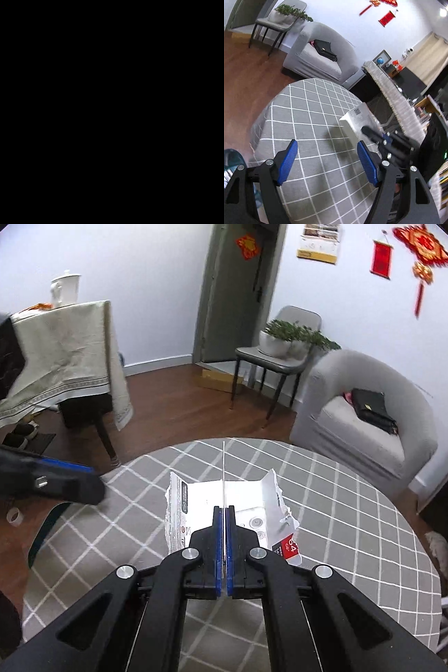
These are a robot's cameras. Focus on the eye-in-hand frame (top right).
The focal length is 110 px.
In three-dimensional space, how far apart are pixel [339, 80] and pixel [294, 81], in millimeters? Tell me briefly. Measured in 3D, the distance from pixel [339, 80] to pixel [294, 81] is 491 millimeters.
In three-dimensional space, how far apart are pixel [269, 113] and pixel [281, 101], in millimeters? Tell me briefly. Measured in 3D, the distance from pixel [269, 113] to pixel [281, 101] is 39 millimeters.
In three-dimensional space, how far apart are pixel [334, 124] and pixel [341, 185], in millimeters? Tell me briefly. Measured in 3D, the distance from pixel [334, 124] to pixel [341, 185] is 142 millimeters.
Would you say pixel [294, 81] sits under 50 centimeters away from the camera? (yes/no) No.
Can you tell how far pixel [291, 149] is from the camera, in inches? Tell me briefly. The range from the camera to pixel [291, 149] is 4 inches.
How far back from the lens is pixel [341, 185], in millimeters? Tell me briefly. Pixel [341, 185] sits 168 millimeters from the camera.
